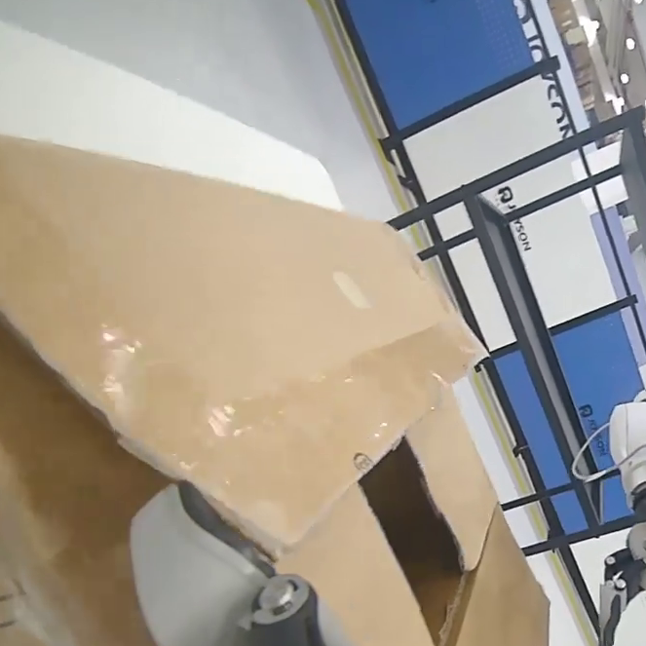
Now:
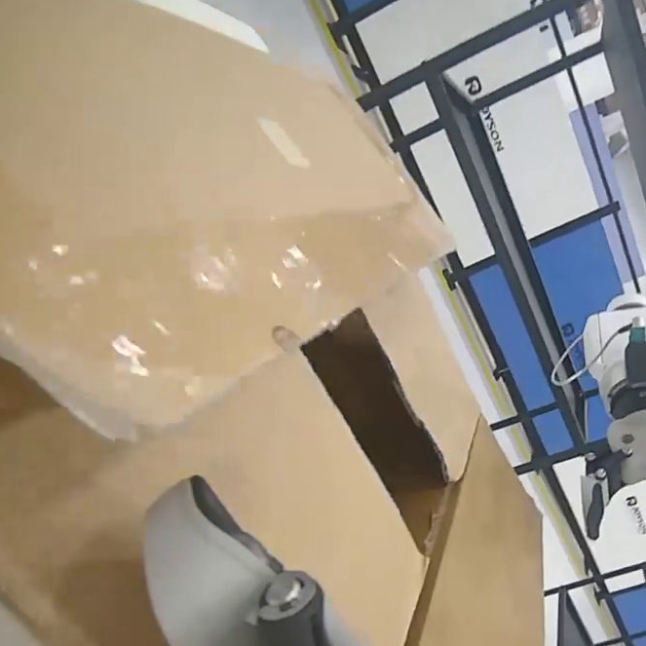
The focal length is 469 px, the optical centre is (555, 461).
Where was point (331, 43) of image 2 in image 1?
[382, 156]
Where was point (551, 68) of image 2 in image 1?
[575, 187]
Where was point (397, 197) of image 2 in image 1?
[432, 322]
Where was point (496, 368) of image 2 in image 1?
[516, 446]
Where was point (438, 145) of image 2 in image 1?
[472, 251]
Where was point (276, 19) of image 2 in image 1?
[333, 135]
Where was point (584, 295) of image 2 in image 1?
[603, 378]
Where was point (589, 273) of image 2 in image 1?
[606, 356]
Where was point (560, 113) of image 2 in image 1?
[582, 215]
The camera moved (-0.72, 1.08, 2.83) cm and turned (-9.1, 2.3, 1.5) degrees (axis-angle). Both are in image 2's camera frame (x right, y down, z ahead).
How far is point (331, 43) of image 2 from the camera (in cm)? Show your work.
Match in image 1: (382, 156)
Lens distortion: too large to triangulate
Depth by eye ≈ 221.8 cm
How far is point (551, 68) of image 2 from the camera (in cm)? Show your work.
Match in image 1: (575, 187)
Lens distortion: too large to triangulate
Depth by eye ≈ 102.3 cm
